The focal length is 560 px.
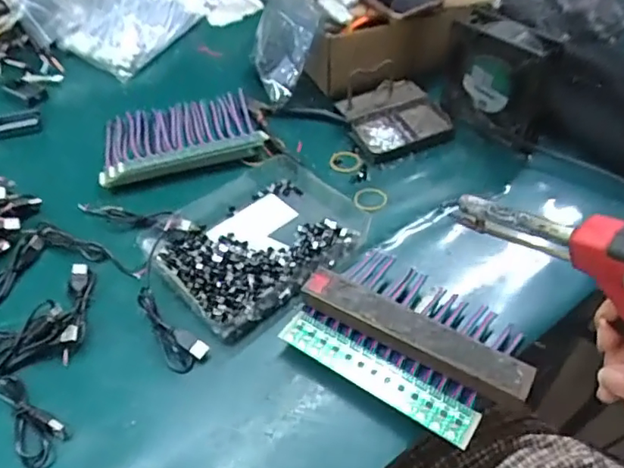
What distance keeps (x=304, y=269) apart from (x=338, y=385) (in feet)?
0.378

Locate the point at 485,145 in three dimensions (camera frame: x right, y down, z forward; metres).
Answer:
(0.202, -0.103, 0.659)

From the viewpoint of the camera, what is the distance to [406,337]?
0.442 metres

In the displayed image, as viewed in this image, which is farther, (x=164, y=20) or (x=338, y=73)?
(x=164, y=20)

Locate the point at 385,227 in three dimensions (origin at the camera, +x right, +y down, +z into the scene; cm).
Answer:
(7.3, -0.6, 56.7)

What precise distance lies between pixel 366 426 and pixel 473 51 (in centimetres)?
42.1

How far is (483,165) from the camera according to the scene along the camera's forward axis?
642 mm

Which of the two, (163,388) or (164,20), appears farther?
(164,20)

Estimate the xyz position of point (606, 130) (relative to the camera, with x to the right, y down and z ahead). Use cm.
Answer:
(35.5, -12.4, 67.9)

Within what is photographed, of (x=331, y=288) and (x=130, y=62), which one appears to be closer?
(x=331, y=288)

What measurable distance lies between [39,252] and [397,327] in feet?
1.145

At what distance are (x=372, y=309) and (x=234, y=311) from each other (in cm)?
12.1

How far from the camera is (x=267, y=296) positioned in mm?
495

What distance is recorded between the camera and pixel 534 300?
489mm

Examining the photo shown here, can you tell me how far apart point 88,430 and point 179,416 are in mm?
68

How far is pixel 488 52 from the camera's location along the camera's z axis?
1.970ft

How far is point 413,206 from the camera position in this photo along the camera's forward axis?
0.589m

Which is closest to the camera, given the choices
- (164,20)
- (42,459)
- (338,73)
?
(42,459)

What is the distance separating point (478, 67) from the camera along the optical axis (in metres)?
0.614

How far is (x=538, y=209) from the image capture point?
0.595 m

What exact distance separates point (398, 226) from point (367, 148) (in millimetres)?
122

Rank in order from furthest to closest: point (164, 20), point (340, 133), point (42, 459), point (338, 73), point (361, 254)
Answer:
point (164, 20) > point (338, 73) > point (340, 133) > point (361, 254) > point (42, 459)

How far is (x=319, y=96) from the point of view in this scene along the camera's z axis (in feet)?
2.349
